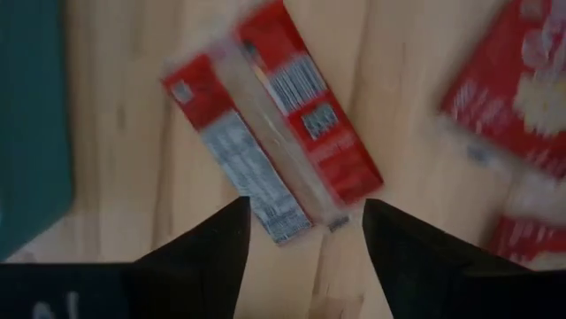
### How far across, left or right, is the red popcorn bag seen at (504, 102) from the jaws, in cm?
13.5 cm to the right

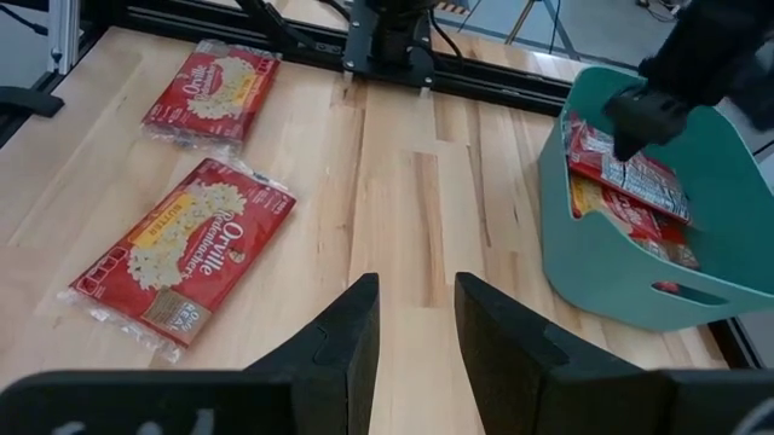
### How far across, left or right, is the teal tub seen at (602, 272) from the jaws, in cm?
17.9 cm to the right

